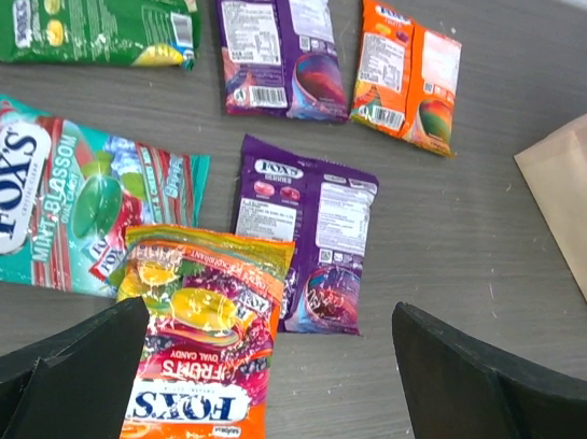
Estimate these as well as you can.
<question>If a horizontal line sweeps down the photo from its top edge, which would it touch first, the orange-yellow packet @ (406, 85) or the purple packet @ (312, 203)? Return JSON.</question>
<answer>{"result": "the orange-yellow packet"}</answer>
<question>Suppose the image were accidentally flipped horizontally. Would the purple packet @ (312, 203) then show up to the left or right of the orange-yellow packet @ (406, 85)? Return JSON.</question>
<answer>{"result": "right"}</answer>
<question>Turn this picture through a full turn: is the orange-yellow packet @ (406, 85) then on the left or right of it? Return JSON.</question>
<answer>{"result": "right"}</answer>
